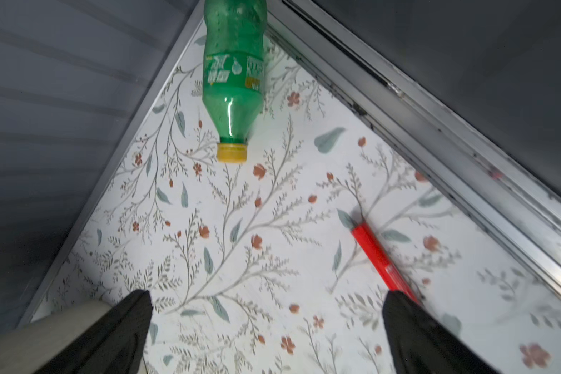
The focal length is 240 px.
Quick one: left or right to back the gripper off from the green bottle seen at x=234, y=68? Right.
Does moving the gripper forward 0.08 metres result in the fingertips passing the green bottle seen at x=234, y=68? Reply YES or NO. NO.
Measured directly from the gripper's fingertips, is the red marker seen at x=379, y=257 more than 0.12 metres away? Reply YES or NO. YES.
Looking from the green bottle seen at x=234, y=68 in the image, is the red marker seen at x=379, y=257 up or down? Down.
